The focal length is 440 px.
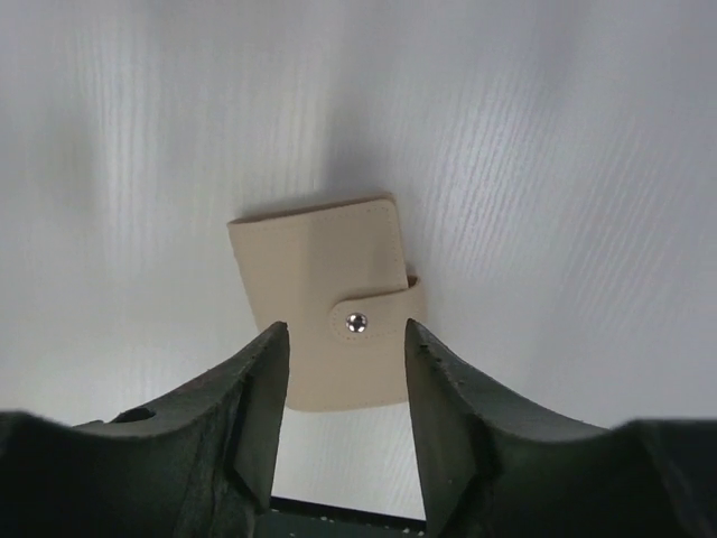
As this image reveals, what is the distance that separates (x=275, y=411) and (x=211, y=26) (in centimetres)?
15.2

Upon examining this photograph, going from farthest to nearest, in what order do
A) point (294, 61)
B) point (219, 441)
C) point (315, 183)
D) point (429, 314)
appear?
point (429, 314) > point (315, 183) > point (294, 61) > point (219, 441)

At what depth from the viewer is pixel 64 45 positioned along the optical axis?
17.9 centimetres

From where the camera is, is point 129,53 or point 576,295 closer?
point 129,53

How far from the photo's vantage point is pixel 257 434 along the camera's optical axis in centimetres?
9.8

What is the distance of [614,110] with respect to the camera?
182mm

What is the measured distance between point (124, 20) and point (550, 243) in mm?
207

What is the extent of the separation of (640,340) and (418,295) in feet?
0.401

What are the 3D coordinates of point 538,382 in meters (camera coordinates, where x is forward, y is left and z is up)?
(0.239, -0.098, -0.060)

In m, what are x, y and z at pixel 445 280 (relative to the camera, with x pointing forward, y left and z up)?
(0.216, -0.043, -0.004)

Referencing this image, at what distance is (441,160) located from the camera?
0.632 ft

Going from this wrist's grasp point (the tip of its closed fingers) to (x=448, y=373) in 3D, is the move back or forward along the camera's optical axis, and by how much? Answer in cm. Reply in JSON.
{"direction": "back", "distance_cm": 5.2}

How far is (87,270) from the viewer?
0.221 metres

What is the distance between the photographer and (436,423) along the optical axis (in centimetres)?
9.7

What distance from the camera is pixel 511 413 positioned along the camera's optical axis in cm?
7.6

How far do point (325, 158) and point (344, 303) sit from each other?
0.066 metres

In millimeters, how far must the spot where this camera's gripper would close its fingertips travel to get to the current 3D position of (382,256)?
58

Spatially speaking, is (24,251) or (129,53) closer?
(129,53)

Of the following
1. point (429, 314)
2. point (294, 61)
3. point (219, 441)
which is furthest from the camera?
point (429, 314)

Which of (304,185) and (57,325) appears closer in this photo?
(304,185)

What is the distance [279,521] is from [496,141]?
0.877ft

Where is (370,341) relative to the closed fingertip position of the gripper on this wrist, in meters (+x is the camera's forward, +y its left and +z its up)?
(0.064, -0.009, -0.013)

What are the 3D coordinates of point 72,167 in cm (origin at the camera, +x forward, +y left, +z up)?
(20.0, 13.1, 4.8)

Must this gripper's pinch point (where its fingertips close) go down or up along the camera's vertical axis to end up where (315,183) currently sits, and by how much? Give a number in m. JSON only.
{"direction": "up", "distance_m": 0.061}

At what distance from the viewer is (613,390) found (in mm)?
239

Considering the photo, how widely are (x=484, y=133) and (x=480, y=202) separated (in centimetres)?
3.0

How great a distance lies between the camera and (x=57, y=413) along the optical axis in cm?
26.0
